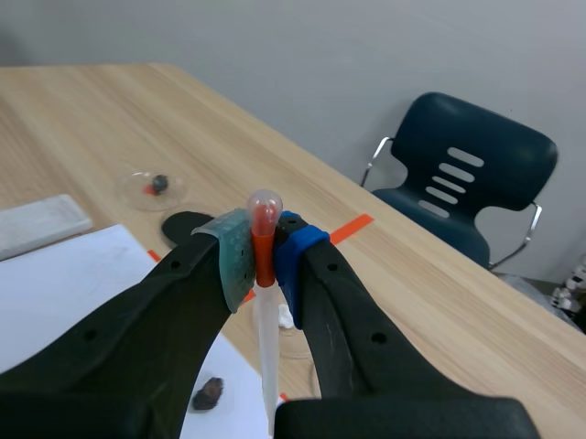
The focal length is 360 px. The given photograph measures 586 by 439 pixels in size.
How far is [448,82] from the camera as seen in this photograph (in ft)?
3.541

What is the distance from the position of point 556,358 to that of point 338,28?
94.2 cm

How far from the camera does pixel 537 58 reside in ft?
3.296

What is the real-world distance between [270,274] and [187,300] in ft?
0.129

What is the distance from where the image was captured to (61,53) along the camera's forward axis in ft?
3.613

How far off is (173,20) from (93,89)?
46.7cm

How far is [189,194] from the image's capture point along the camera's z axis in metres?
0.514

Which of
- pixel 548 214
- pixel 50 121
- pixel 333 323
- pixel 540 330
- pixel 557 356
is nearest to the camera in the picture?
pixel 333 323

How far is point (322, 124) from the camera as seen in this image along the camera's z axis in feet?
3.969

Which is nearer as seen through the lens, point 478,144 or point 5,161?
point 5,161

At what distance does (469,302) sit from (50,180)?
584 mm

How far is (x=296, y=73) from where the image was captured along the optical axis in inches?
43.70

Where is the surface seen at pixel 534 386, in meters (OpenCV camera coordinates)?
(0.272, 0.195, 0.408)

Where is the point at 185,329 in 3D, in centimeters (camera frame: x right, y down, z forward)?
(-2.6, 2.6, 8.3)

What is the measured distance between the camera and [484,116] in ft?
3.351

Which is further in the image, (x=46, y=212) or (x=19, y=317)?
(x=46, y=212)

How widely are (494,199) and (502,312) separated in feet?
2.246

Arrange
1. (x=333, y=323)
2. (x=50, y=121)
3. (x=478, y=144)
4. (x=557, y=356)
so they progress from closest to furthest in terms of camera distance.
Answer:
(x=333, y=323)
(x=557, y=356)
(x=50, y=121)
(x=478, y=144)

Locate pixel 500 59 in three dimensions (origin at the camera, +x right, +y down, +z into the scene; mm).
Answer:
(582, -455, 1019)

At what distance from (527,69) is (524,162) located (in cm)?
28.3

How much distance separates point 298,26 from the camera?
102.1 centimetres

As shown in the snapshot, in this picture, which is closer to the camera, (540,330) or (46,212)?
(46,212)

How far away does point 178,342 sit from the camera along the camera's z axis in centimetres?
8.0
